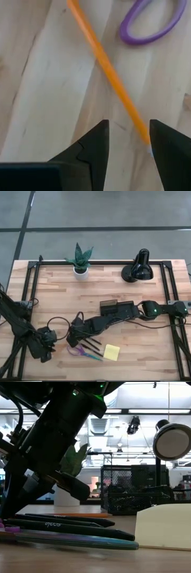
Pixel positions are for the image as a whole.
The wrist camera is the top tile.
Q1. how far to the orange pencil at (108, 66) from the fingertips
(in cm) A rough figure will do. Tell me briefly.
A1. The fingertips are 5 centimetres from the orange pencil at (108, 66).

